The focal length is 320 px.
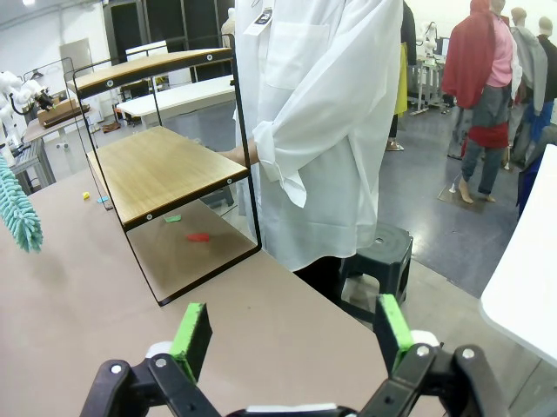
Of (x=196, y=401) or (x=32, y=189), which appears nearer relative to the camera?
(x=196, y=401)

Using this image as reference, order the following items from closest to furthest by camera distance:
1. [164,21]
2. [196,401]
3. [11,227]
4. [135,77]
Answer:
[196,401]
[135,77]
[11,227]
[164,21]

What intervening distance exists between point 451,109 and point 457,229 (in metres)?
3.057

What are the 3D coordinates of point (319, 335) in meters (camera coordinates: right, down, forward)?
(0.056, 0.166, 0.406)

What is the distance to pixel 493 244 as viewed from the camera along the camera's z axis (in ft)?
5.478

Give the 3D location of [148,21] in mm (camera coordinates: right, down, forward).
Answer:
(-2649, -3948, 5125)

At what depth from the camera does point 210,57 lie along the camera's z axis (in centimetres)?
35.5

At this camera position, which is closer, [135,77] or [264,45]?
[135,77]

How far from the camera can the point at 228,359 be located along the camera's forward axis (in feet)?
1.258

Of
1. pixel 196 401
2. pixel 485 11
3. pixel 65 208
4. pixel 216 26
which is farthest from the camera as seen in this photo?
pixel 216 26

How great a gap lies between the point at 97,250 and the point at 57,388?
1.071 ft

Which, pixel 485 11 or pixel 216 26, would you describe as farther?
pixel 216 26

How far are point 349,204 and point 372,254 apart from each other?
0.658 metres

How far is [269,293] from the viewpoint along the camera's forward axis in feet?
1.573

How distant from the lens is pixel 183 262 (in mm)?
548

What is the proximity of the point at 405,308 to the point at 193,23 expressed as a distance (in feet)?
22.701

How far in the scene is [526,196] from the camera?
63.57 inches

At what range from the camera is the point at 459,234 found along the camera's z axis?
70.65 inches

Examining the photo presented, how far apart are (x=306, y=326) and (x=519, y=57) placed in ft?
10.073

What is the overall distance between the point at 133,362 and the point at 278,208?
0.392 metres

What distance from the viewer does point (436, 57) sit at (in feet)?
12.172

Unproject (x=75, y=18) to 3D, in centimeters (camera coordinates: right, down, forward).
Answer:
(-362.7, -350.9, 392.5)

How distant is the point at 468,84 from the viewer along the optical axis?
1669 millimetres
